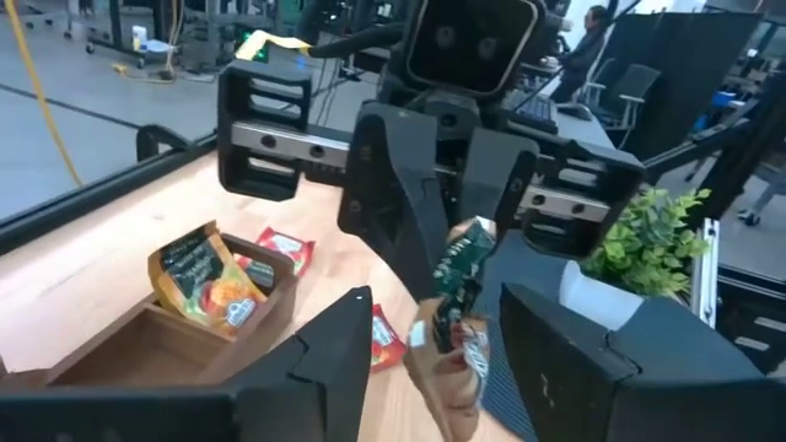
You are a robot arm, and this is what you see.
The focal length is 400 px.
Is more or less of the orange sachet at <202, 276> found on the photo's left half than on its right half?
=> more
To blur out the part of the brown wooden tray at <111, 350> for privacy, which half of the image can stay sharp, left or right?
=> right
